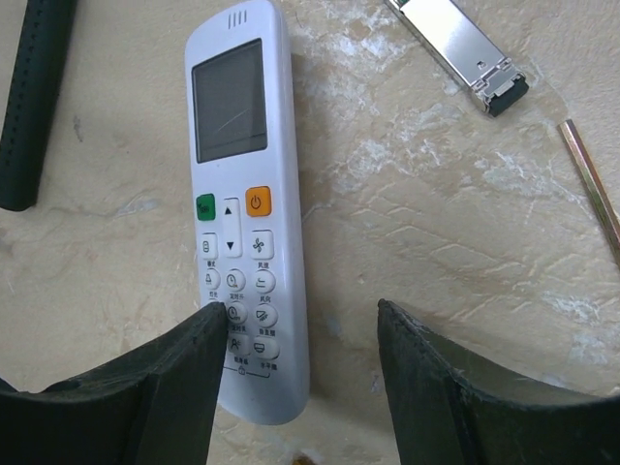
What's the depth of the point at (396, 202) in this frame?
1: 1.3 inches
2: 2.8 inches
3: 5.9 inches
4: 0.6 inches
3
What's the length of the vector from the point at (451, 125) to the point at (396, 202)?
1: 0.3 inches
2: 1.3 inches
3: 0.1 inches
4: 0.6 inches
2
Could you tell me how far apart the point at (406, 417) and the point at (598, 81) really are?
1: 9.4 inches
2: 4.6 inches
2
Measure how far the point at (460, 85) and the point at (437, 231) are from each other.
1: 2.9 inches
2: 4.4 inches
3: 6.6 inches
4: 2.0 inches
4
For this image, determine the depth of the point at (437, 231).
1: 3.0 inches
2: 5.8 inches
2
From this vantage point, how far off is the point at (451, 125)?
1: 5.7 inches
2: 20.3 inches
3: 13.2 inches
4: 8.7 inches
1
